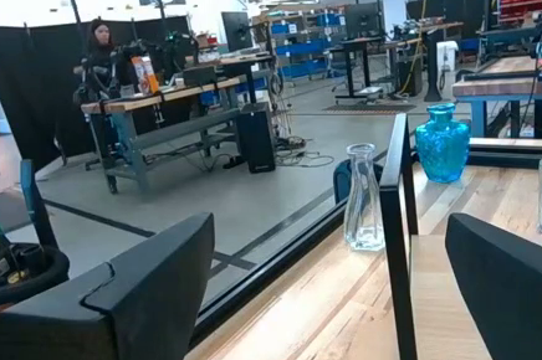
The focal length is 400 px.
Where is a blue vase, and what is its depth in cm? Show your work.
Pixel: (444, 133)
Edges: (443, 103), (443, 181)
Apparent size = 181 - 103 = 78 px
Physical size: about 13.3 cm
Depth = focal length * physical size / apparent size = 400 * 13.3 / 78 = 68.2 cm
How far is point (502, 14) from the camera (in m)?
2.697
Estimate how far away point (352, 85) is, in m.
5.136
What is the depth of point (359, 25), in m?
4.861
